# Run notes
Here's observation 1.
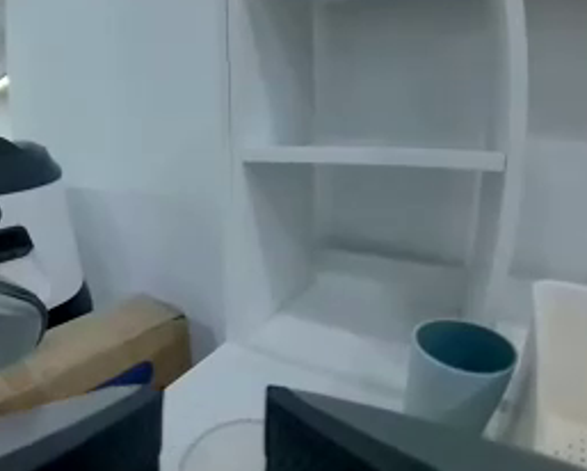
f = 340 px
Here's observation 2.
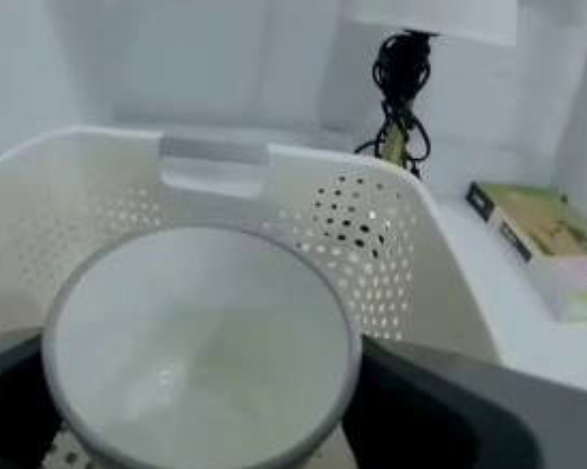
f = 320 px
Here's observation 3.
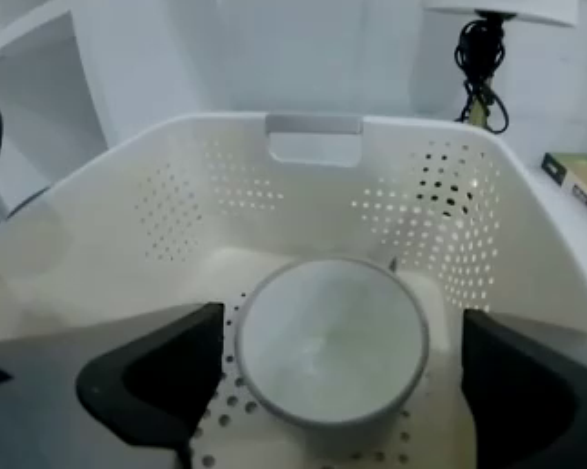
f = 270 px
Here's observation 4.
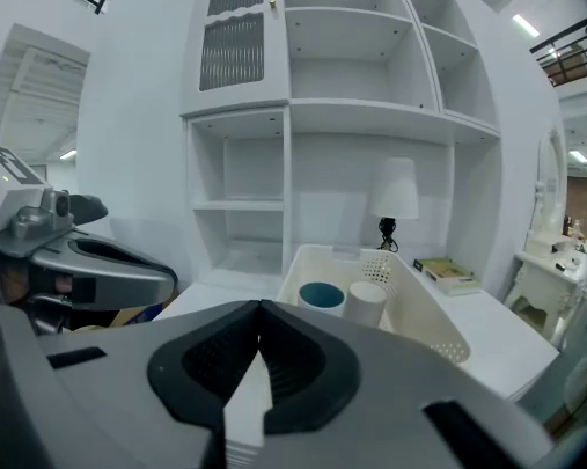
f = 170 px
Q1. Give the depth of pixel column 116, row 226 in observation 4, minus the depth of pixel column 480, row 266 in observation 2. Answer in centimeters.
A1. 37.9 cm

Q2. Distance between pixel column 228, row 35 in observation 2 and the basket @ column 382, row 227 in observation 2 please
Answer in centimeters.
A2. 30.2 cm

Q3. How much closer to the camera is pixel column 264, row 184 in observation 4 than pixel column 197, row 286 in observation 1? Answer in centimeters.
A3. 17.2 cm

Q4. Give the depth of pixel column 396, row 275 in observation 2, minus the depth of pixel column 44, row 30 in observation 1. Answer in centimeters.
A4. -68.2 cm

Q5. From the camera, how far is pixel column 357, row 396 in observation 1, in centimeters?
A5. 35.9 cm

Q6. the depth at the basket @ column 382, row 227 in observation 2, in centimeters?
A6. 21.3 cm

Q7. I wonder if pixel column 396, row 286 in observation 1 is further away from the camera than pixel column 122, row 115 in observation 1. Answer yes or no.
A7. No

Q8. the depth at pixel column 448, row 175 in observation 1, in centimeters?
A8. 51.8 cm

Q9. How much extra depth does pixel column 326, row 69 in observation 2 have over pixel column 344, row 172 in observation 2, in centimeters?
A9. 18.2 cm

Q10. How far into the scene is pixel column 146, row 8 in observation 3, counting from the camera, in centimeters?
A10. 18.3 cm

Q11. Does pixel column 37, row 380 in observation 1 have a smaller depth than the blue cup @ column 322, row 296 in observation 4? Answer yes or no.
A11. No

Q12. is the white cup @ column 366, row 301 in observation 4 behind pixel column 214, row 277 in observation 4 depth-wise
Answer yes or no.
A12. No

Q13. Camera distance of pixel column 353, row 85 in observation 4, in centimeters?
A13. 52.4 cm

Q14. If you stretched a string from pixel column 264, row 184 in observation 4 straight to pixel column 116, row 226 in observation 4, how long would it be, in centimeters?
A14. 99.0 cm

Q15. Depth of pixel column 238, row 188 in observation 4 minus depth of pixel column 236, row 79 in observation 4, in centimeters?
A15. 32.2 cm

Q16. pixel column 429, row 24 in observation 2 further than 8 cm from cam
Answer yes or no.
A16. Yes

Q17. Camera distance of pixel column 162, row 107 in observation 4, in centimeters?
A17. 56.2 cm

